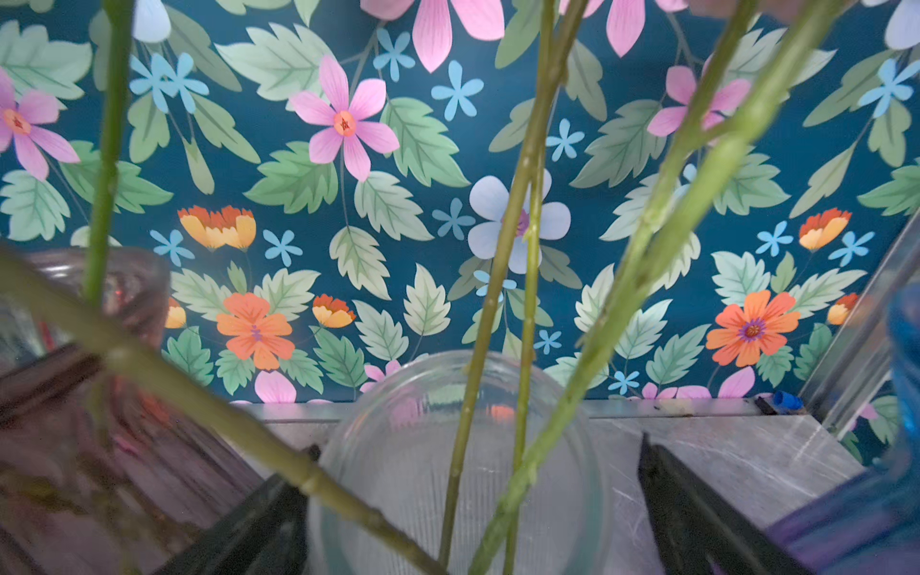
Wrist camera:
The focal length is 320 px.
### If a hand at the photo's centre reaches for the orange bloom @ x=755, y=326, does it go right or left?
right

### If a vertical crop line were drawn between the orange bloom and the vase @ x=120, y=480, which side, right or left, should you keep to retain the vase?
left

### If pixel rows were numbered from the bottom of the photo upward, which of the vase or the orange bloom would sit on a higher-numbered row?
the orange bloom

### Moving sideways at a steady speed, the vase would exit the picture quickest by heading which way, left or right?
left

### If a ripple spread out evenly in all directions from the camera, which object would it pass first, the vase or the orange bloom?
the vase

### Would `dist(the vase) < dist(the orange bloom)` evaluate to true, with dist measured from the camera?
yes

